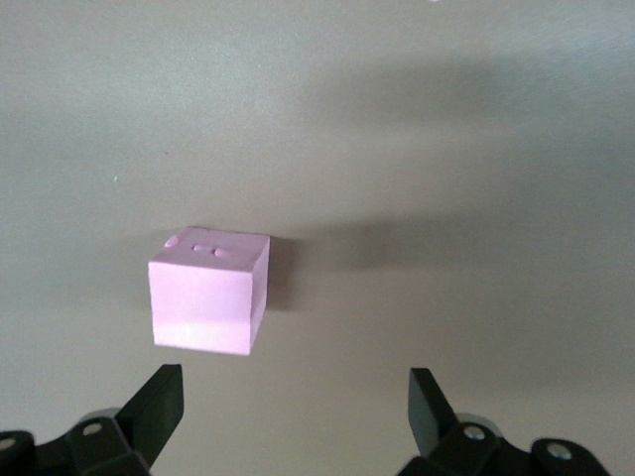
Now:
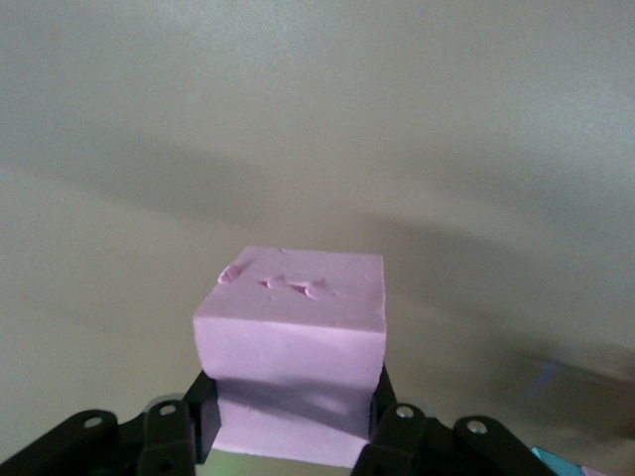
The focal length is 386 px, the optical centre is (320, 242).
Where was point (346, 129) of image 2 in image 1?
[463, 259]
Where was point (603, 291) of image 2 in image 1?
out of view
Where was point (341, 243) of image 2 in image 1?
[492, 369]
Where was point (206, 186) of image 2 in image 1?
[323, 364]
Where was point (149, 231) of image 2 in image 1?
[274, 424]
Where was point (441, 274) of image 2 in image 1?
[619, 363]
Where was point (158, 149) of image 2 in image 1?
[259, 346]
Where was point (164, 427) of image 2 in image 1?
on the gripper
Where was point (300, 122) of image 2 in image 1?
[408, 270]
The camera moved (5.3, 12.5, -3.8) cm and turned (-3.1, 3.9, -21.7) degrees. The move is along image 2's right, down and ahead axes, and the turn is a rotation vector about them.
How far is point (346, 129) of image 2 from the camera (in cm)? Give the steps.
Same point in image 1: (463, 259)
Lens distortion: small
Without the rotation = (463, 259) rotated by (3.1, -3.9, 21.7) degrees = (422, 284)
Parallax in y = 284 - 129 = 155 px
Pixels from centre = 284 - 242 = 42 px
Depth = (focal length * move down - pixels from centre * move ahead) / parallax = (386 * 12.5 - 42 * (-3.8)) / 155 = (4825 - (-159.6)) / 155 = 4984.6 / 155 = 32.2 cm
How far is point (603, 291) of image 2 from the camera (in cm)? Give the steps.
Same point in image 1: out of view, so can't triangulate
Depth ≈ 34.3 cm
